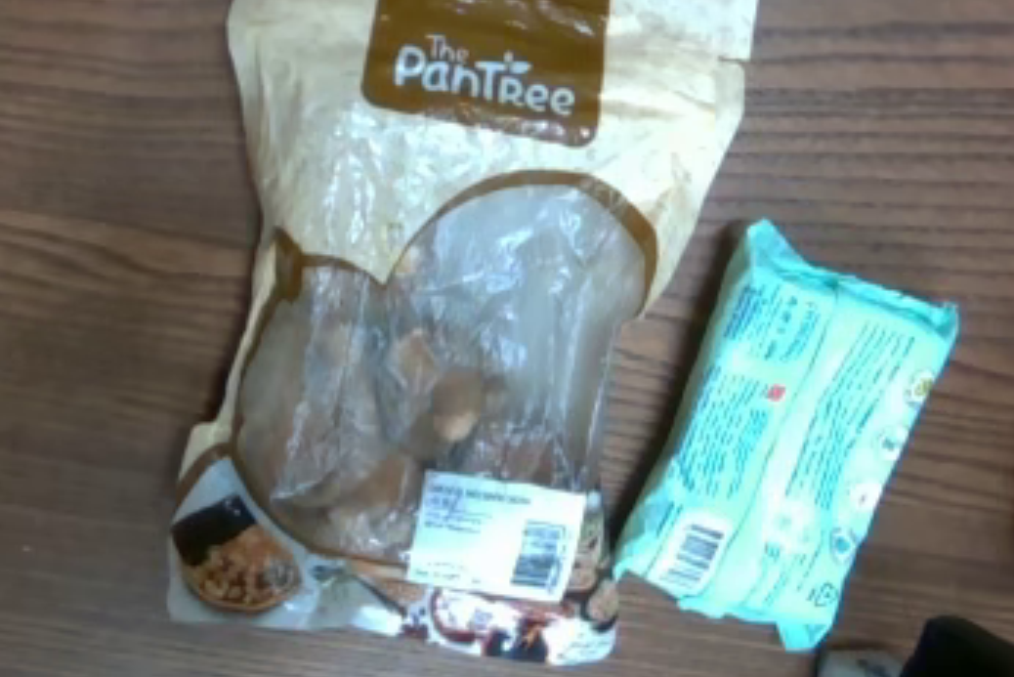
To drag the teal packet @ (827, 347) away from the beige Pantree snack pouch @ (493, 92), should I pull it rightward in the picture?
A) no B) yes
B
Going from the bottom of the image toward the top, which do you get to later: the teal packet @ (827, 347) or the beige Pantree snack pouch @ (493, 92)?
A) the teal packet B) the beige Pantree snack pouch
B
